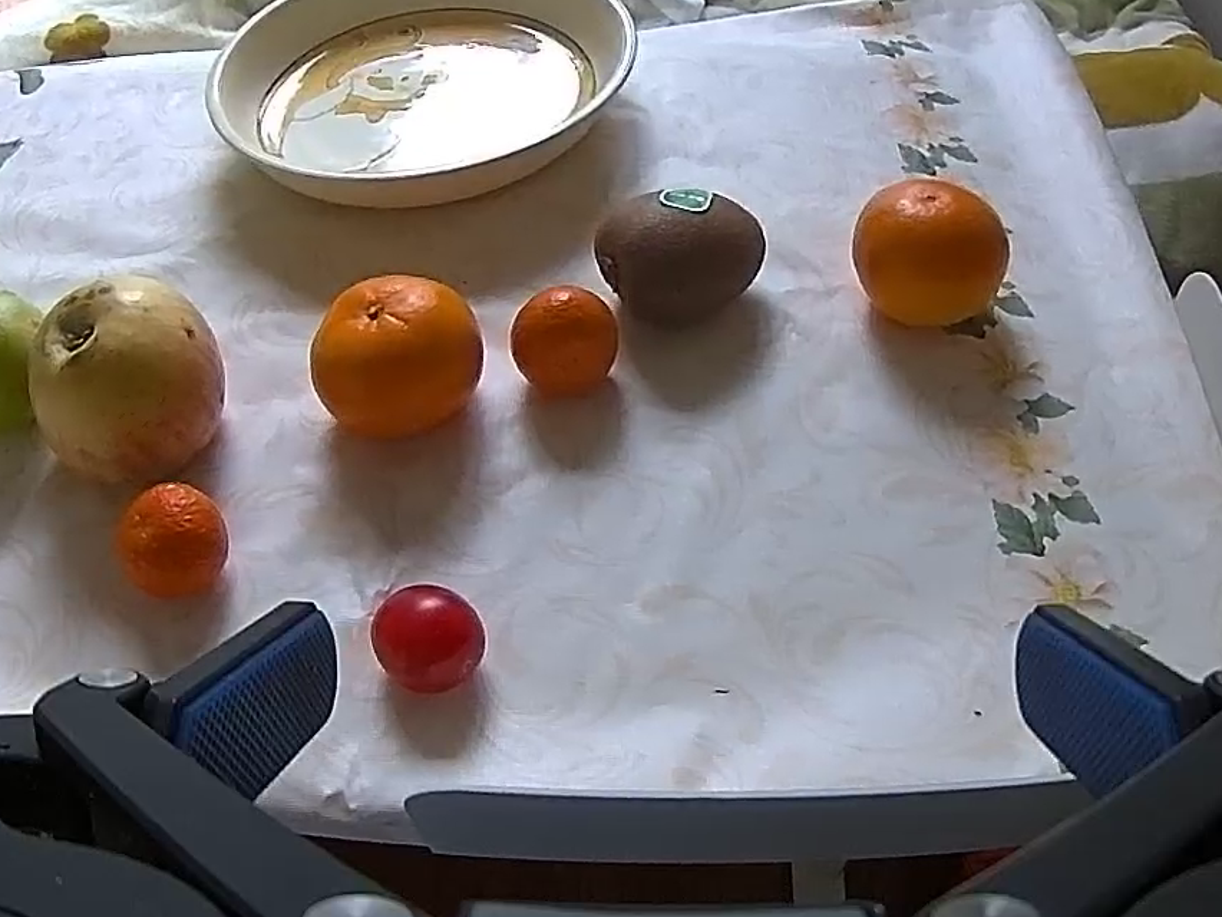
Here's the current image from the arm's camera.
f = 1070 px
Edge to edge, how wide is the top orange @ (927,238), in inches? 2.2 inches
How far is the bowl @ (402,83) from where the picture was taken, in inches? 19.3 inches
Which of the red cherry tomato @ (425,633) or the top orange @ (927,238) is the shorter distance from the camera? the red cherry tomato
